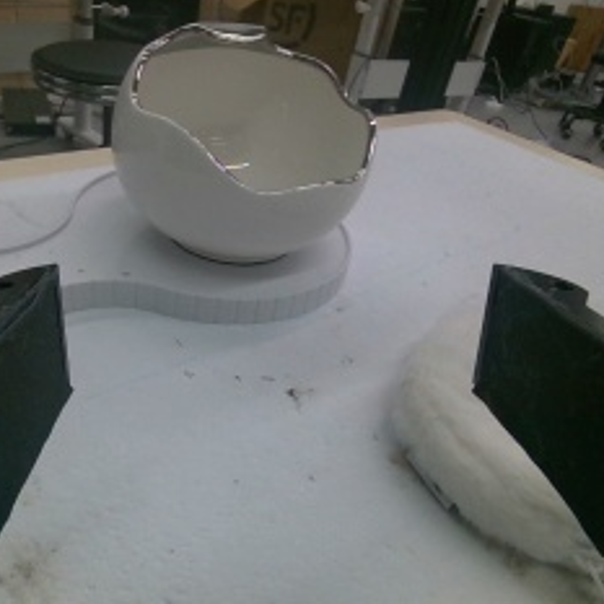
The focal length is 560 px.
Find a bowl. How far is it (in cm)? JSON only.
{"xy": [244, 138], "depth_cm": 33.7}
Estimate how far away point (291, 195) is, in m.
0.253
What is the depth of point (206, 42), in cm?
29.6
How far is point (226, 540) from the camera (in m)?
0.187
